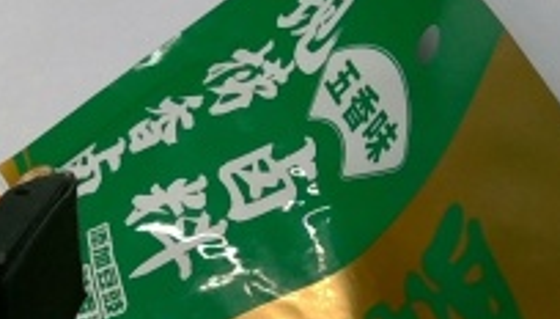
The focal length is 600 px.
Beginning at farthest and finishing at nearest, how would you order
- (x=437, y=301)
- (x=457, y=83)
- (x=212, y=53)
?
1. (x=212, y=53)
2. (x=457, y=83)
3. (x=437, y=301)

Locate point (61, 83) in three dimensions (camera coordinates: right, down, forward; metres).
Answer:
(-0.085, -0.029, 0.226)

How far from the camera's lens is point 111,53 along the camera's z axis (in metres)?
0.221

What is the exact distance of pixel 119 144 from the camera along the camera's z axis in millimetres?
169

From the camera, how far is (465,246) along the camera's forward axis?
0.111 m

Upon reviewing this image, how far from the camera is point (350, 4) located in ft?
0.503

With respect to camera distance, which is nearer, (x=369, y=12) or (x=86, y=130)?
(x=369, y=12)

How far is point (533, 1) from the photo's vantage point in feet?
0.480

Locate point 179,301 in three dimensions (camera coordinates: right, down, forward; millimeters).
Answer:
(-22, 31, 130)

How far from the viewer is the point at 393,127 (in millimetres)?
131

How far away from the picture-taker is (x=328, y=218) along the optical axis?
0.416 feet

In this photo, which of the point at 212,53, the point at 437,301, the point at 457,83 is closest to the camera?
the point at 437,301

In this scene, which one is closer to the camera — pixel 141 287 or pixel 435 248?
pixel 435 248

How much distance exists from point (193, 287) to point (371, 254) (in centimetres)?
4.0

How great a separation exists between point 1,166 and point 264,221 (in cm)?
11.5

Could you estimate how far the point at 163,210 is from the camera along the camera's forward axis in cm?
14.5

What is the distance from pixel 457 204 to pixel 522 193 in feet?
0.038

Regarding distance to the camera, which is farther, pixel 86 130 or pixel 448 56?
pixel 86 130

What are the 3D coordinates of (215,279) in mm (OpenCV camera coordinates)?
(-14, 26, 129)

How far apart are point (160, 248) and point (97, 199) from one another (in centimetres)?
3.0

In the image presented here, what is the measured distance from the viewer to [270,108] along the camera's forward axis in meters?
0.150

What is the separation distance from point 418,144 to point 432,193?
0.039ft
